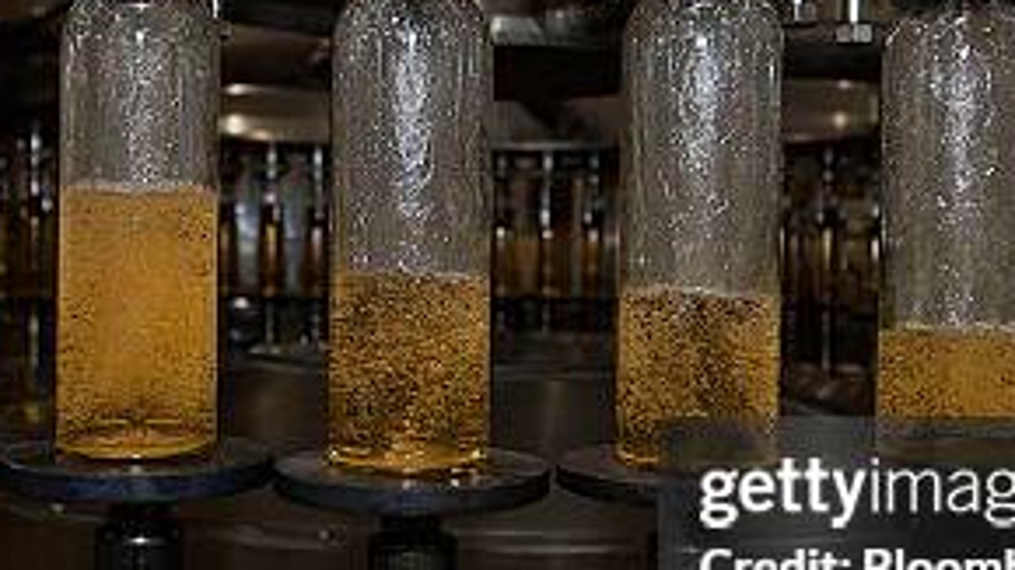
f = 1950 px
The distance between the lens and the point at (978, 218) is 80.4 centimetres.
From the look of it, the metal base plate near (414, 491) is 73.4 centimetres from the camera.
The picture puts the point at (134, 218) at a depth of 80.7 centimetres.
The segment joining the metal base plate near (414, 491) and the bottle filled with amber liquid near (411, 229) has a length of 11.7 centimetres.
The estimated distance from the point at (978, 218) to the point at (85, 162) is 37.2 centimetres.
